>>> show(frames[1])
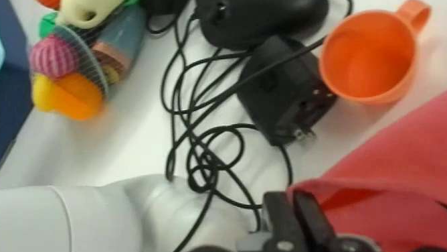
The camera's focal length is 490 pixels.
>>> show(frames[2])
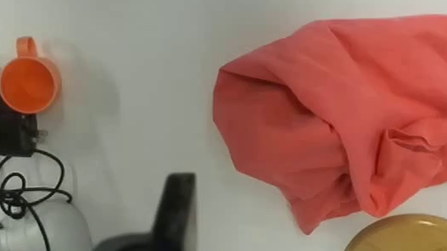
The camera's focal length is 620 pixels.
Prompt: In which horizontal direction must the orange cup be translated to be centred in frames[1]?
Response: left

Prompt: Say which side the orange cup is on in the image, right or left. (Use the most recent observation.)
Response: left

